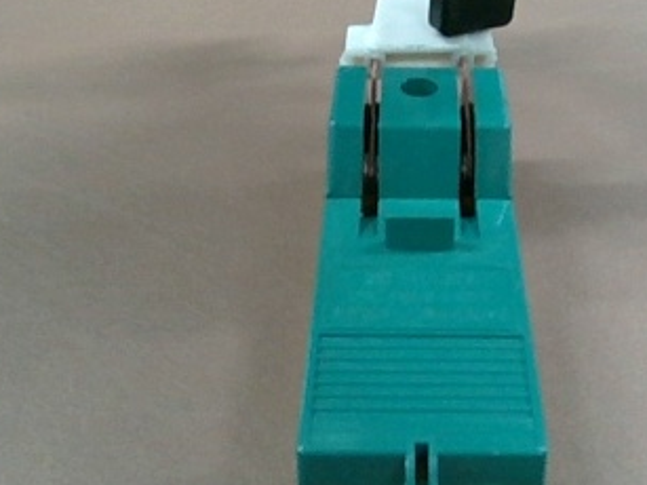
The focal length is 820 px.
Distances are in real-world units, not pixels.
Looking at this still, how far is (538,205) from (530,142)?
1.33 inches

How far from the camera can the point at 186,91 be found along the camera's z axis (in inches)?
11.60

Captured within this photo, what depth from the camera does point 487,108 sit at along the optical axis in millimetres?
184

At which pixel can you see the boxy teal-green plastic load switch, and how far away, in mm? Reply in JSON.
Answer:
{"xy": [418, 361], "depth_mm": 150}

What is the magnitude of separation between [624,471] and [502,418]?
1.63 inches

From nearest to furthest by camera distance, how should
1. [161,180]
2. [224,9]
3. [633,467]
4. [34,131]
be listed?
[633,467] → [161,180] → [34,131] → [224,9]

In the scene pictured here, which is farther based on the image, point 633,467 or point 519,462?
point 633,467

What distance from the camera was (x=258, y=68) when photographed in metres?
0.30

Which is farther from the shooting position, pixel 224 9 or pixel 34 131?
pixel 224 9

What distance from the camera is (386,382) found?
147 millimetres

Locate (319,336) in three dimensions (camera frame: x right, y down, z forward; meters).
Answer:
(0.000, 0.018, 0.156)

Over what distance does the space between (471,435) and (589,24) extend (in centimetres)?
23.4

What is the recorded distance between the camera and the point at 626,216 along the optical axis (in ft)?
0.74

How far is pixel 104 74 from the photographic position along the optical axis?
0.31 meters

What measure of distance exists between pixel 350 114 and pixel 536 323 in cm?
6.8

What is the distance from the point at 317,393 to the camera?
5.77 inches

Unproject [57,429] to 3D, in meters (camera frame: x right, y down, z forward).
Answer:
(-0.057, 0.041, 0.183)

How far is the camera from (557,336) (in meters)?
0.19
